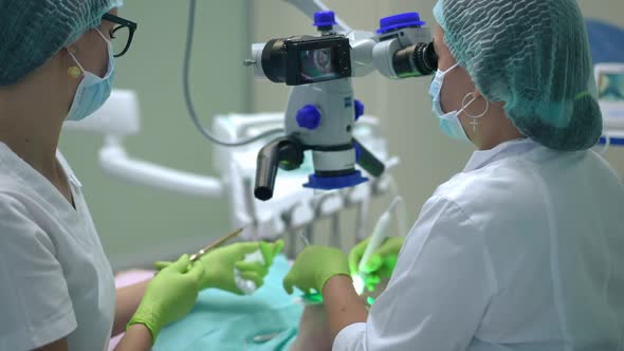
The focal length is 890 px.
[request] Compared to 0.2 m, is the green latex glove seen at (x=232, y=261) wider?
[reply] nope
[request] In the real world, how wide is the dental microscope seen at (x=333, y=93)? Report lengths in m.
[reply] Something like 0.32 m.
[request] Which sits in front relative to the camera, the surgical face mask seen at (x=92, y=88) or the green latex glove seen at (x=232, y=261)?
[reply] The surgical face mask is closer to the camera.
